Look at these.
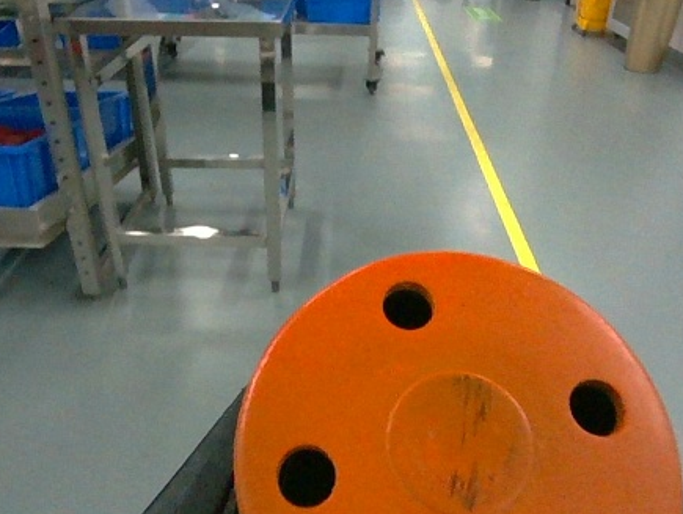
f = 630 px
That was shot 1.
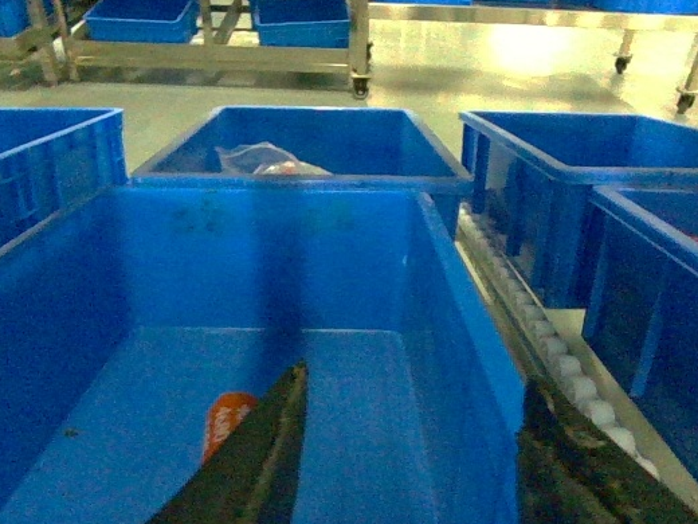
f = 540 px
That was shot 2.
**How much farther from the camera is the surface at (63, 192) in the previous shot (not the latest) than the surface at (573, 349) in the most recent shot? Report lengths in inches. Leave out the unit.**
40.4

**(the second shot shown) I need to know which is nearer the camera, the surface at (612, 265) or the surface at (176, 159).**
surface at (612, 265)

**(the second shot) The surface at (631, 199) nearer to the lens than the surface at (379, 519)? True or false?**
false

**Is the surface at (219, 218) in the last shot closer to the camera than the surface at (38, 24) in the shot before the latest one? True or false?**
true

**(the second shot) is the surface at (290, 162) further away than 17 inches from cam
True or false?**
true

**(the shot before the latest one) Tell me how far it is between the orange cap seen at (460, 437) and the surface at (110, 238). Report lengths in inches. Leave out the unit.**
74.5

